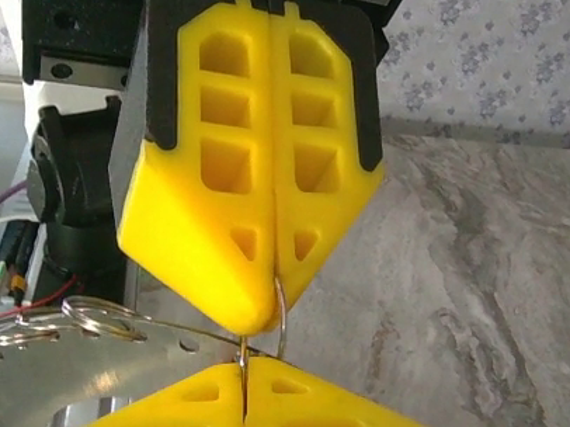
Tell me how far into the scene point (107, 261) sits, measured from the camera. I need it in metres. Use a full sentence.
Point (107, 261) appears at a camera distance of 0.434 metres.

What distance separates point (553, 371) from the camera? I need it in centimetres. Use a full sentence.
In this image, the depth of point (553, 371) is roughly 48.9 centimetres.

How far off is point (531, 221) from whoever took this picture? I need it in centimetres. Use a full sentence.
Seen from the camera, point (531, 221) lies at a depth of 65.4 centimetres.

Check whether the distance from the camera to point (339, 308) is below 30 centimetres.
no

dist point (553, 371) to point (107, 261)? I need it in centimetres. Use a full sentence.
Between point (553, 371) and point (107, 261), the distance is 38.5 centimetres.

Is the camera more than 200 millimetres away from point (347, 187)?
no

